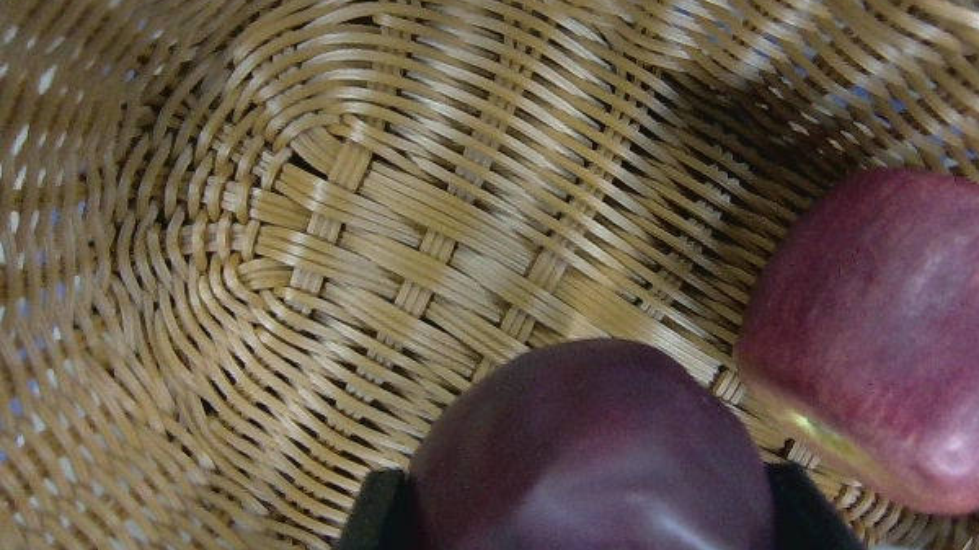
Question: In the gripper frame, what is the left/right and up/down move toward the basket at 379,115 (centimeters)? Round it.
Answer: left by 5 cm, up by 8 cm

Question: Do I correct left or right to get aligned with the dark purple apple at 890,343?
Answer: right

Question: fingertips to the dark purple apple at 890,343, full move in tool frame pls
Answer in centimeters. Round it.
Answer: right by 7 cm, up by 3 cm, forward by 1 cm

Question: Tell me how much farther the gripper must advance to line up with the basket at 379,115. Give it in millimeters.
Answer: 57 mm

